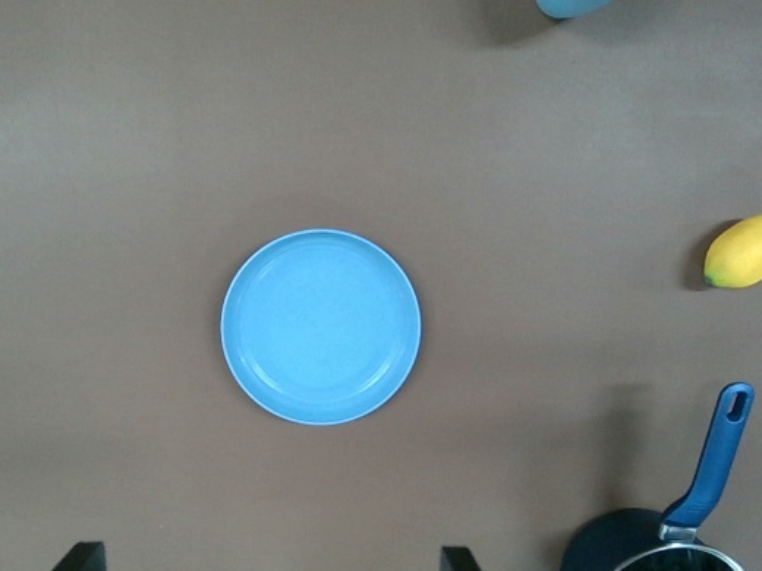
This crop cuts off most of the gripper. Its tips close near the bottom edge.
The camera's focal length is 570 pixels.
the blue plate located at (320, 315) alignment move from the tool axis (cm; use signs: + is right and down)	(2, -5)
the blue plate located at (320, 315) approach depth from the fingertips (cm)	42
